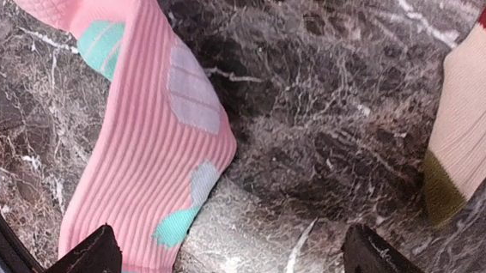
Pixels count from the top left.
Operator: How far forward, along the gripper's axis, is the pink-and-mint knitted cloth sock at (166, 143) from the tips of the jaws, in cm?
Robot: around 6.2 cm
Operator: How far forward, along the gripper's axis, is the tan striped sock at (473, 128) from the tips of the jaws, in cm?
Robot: around 5.2 cm
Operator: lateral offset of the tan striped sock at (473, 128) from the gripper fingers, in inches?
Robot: right: 5.7 in
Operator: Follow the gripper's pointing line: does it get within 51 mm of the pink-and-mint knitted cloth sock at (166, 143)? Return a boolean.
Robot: true
